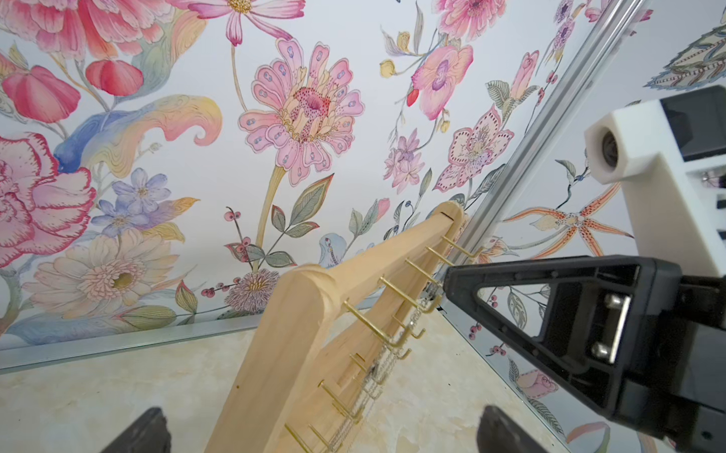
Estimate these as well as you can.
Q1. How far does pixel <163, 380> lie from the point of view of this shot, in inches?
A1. 13.3 inches.

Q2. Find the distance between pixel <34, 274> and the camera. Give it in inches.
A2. 11.3 inches.

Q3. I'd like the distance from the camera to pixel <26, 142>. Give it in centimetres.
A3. 23.6 centimetres.

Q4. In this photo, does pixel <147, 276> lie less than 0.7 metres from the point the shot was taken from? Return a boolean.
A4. True

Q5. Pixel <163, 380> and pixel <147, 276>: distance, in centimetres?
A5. 10.8 centimetres.

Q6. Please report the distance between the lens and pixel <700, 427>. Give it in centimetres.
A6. 13.1 centimetres.

